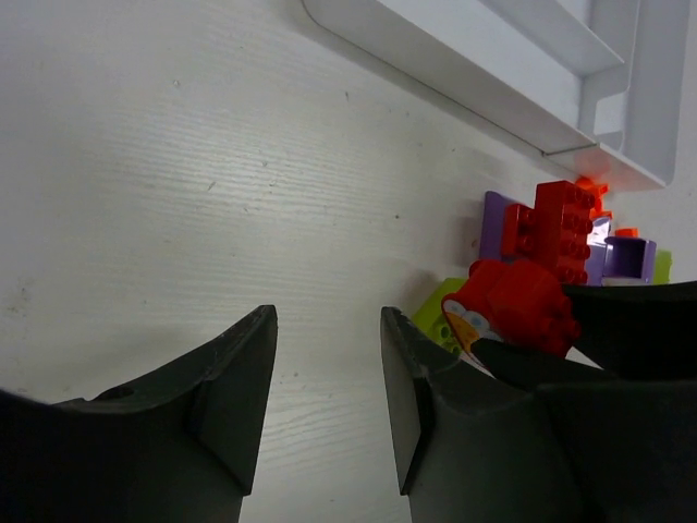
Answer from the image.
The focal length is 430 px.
**I want to know how far the spot at column 441, row 111 is from the camera.**
27.1 cm

**Is the spot at column 57, row 173 more than 30 cm from where the picture was taken?**
no

**Range to the spot at column 501, row 412?**
4.2 cm

**The spot at column 289, row 295 — depth?**
21.5 cm

**What distance is the spot at column 193, row 64 from the camera at?**
18.6 cm

